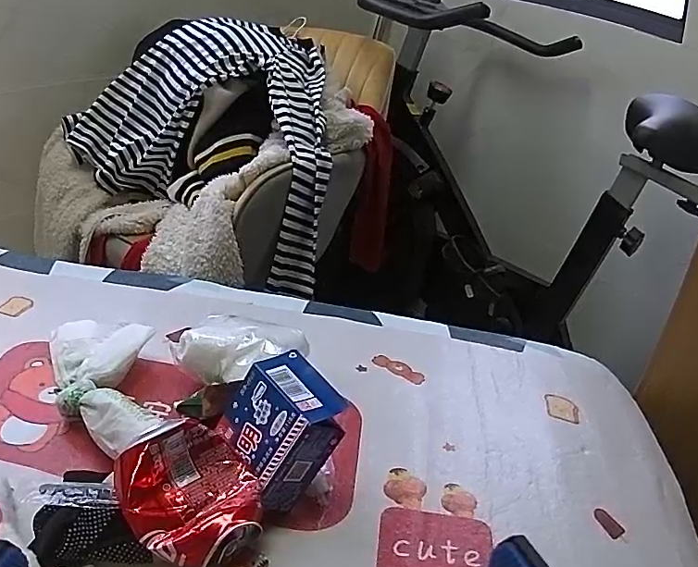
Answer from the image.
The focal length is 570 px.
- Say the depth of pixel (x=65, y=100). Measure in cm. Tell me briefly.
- Looks like 112.8 centimeters.
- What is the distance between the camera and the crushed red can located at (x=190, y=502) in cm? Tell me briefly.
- About 35.3 centimeters.
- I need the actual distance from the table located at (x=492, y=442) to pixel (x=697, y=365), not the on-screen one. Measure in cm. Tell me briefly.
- ~31.2 centimeters
